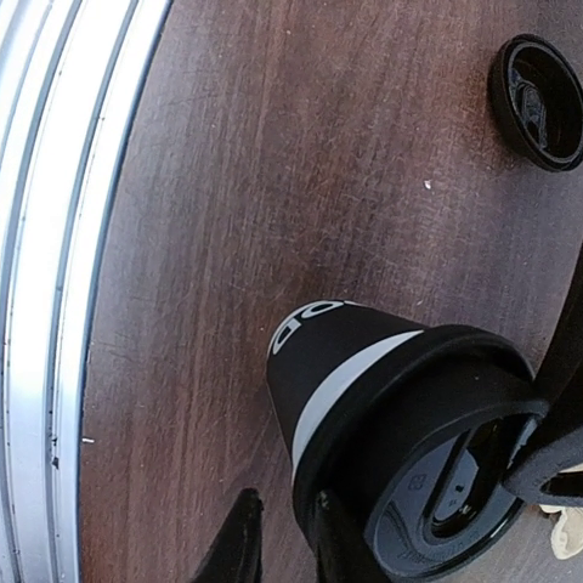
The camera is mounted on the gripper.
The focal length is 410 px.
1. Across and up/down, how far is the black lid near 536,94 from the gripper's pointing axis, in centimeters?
Right by 16.4 cm and up by 11.8 cm.
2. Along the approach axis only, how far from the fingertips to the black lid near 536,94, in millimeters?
Approximately 185 mm.
